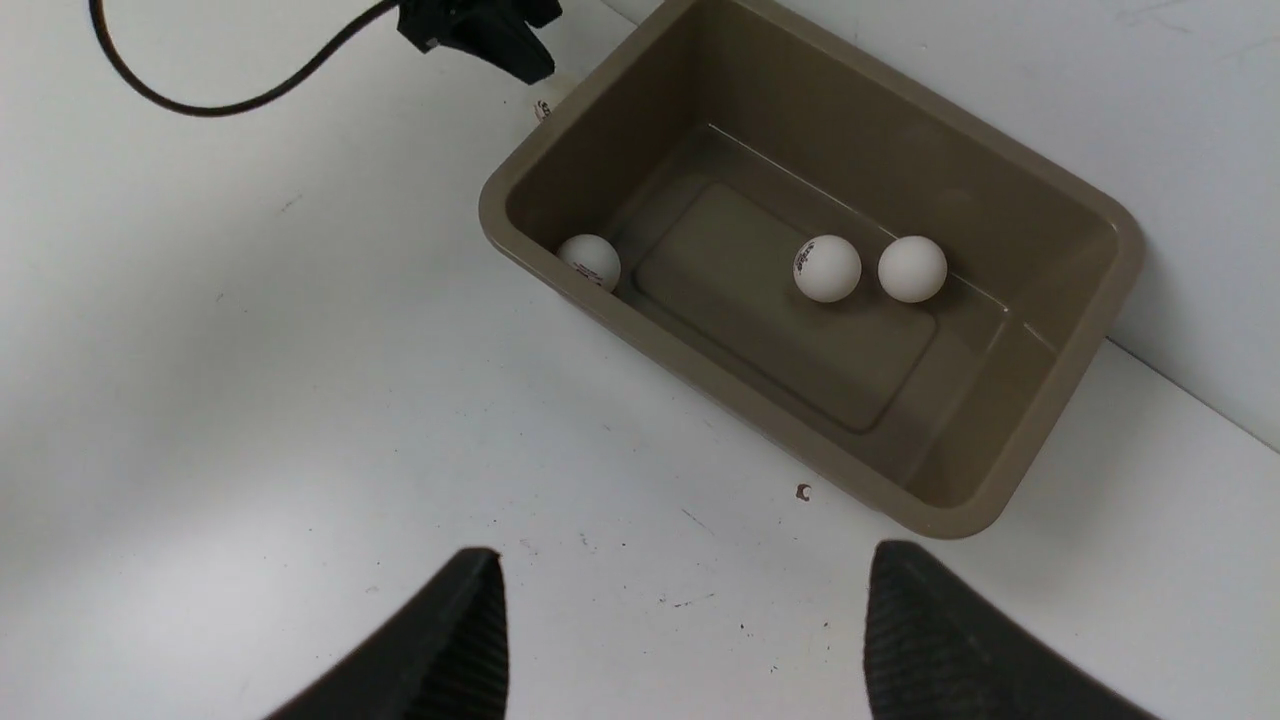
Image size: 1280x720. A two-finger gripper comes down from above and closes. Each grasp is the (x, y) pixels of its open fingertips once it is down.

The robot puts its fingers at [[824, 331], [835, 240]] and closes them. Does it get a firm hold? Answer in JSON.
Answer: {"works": true}

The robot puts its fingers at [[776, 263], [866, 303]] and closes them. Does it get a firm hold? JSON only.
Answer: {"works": true}

